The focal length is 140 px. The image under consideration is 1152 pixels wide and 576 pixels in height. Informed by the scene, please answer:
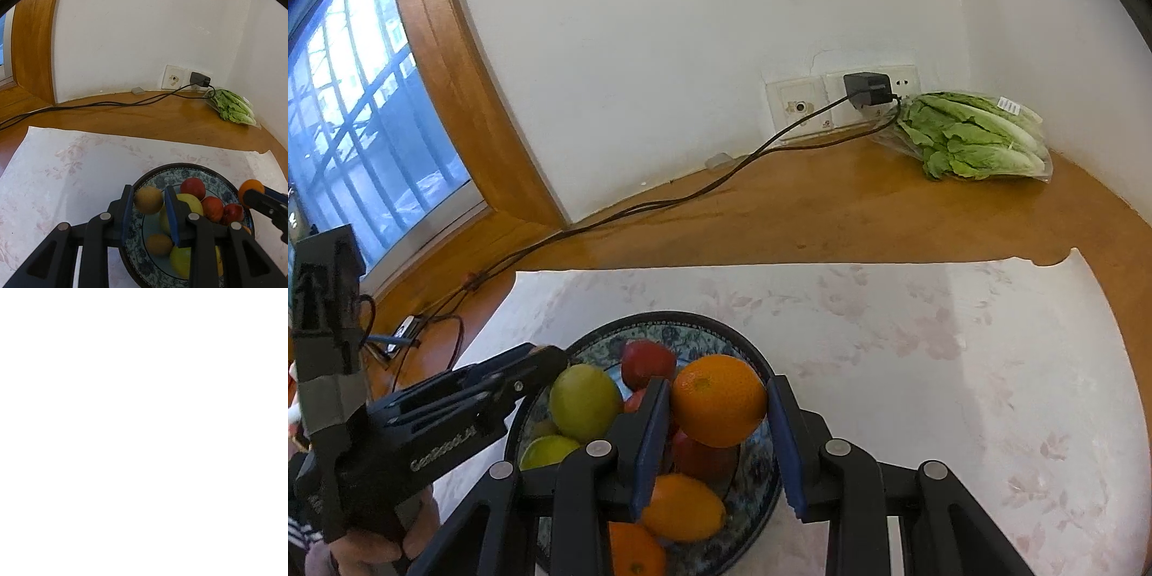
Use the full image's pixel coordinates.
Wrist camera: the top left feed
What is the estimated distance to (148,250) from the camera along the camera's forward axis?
0.10 metres

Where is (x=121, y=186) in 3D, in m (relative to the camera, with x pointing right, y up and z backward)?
(-0.028, -0.052, -0.168)

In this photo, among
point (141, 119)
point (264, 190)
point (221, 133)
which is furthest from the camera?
point (221, 133)

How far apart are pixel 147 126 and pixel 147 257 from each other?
23.2 cm

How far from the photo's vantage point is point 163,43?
0.34 metres

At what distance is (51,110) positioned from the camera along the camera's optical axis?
11.02 inches

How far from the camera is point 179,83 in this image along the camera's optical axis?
467 mm

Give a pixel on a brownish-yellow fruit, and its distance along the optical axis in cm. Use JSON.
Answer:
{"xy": [148, 200], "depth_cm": 10.6}

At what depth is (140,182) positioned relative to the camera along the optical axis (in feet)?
0.50

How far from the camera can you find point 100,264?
4.1cm

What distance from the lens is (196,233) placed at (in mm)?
61

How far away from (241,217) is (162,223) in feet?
0.32

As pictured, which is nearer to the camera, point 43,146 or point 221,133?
point 43,146

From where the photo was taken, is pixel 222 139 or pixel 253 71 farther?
pixel 253 71

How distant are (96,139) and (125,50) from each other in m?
0.26

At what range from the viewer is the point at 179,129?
0.985 feet

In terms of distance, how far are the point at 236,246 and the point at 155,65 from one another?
17.77 inches

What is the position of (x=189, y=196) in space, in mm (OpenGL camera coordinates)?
(42, -48, -120)
